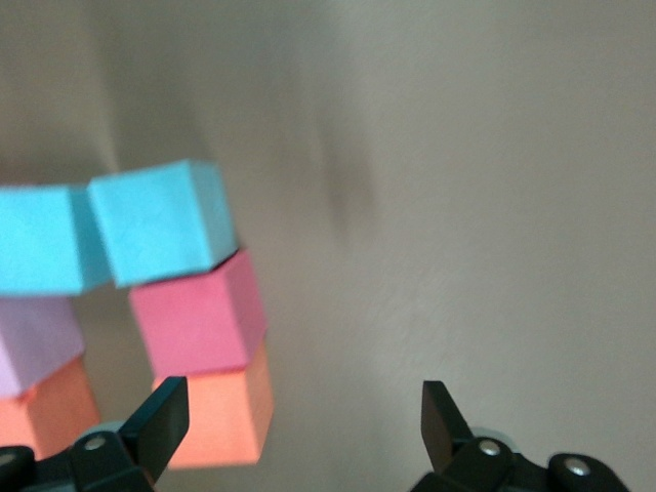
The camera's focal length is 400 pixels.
If you measured straight from the point at (376, 152) to the orange block at (220, 410) with a ruler, what would you get? Report lengths in cm. Roughly is fine. Reply in plain English.
About 19 centimeters, straight-line.
distance camera the orange block at (220, 410)
Report lengths in cm. Roughly is fine. Reply in plain English.
Looks like 25 centimeters.
depth from camera for the point at (89, 258)
Report lengths in cm. Roughly is fine. Reply in plain English.
Close to 24 centimeters.
I want to know how far the point at (376, 152) is from the camera. Report lengths in cm. Roughly is fine. Reply in plain English.
It's roughly 27 centimeters from the lens.
Let me know the depth of the point at (434, 170). Report lengths in cm. Roughly is fine. Reply in plain English.
Its depth is about 27 centimeters.
Estimate how far from the lens the point at (555, 420) is. Report lengths in cm. Roughly is fine. Reply in plain English.
Looks like 30 centimeters.
